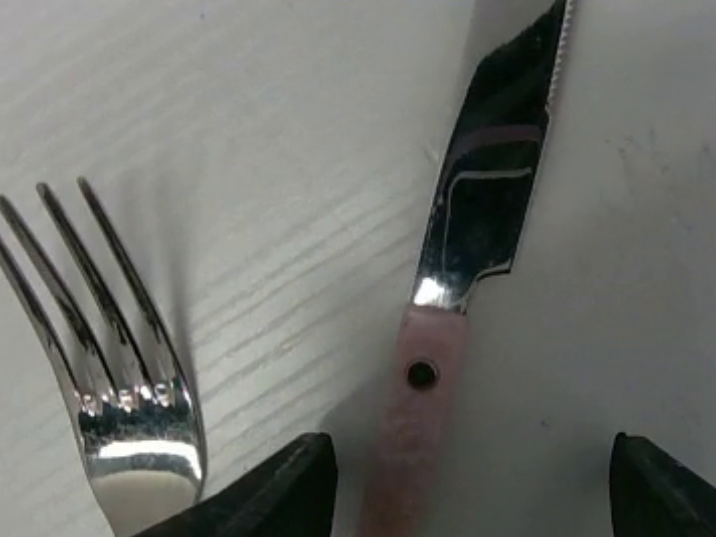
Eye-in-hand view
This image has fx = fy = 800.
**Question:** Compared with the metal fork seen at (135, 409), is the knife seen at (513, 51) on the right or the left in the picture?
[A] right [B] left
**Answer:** A

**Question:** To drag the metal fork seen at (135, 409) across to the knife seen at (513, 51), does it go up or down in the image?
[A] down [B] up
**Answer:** B

